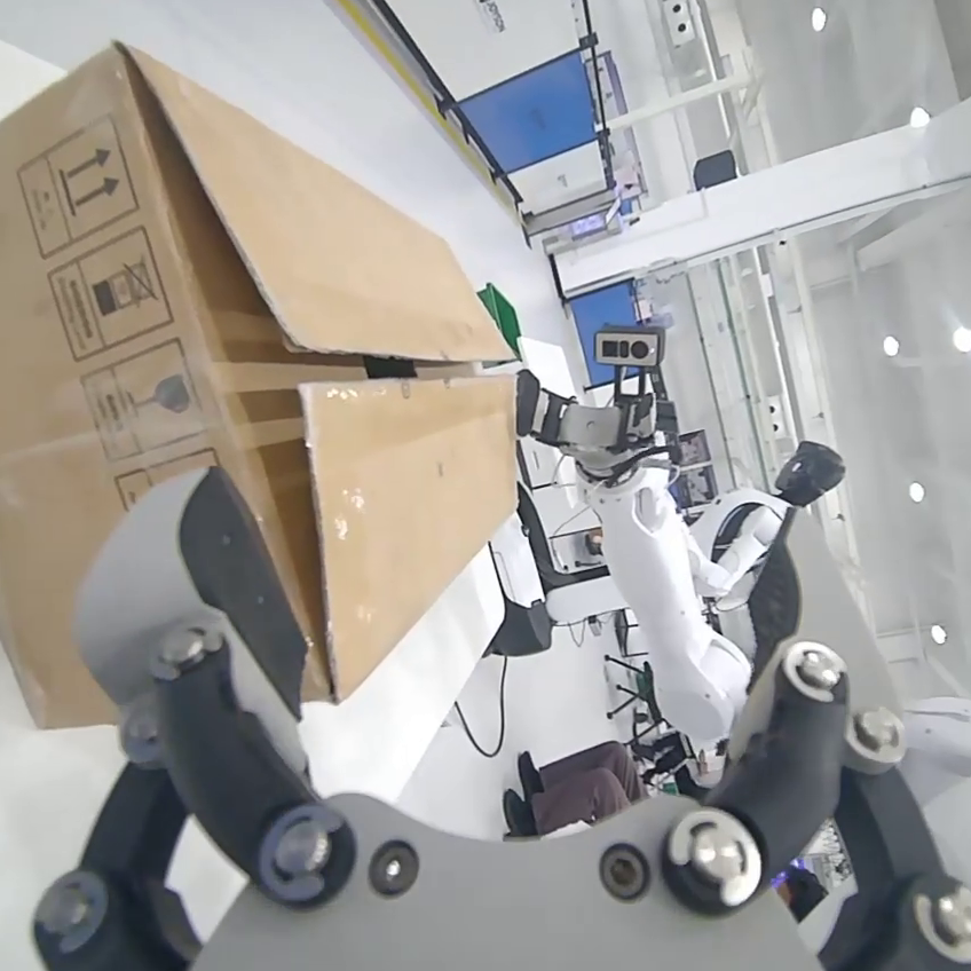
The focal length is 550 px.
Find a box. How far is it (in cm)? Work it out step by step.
Position in the image: (133, 289)
Edges: (79, 69), (338, 699)
Size in the image = √((338 - 79)² + (699 - 69)²) = 681 px
Actual size ≈ 23.7 cm
Depth = focal length · actual size / size in the image = 550 · 23.7 / 681 = 19.1 cm
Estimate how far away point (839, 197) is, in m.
4.35
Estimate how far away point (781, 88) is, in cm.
494.8
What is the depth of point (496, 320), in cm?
209.8
